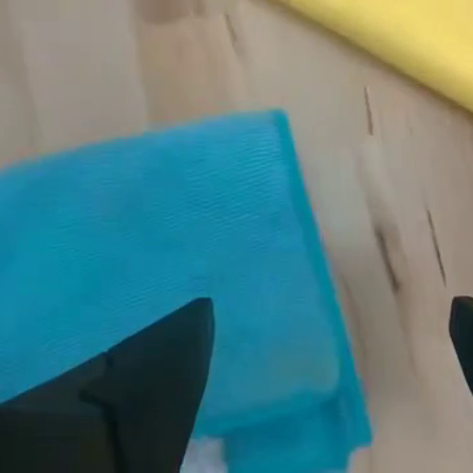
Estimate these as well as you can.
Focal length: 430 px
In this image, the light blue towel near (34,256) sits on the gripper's left.
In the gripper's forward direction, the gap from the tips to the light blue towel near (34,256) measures 2.6 centimetres.
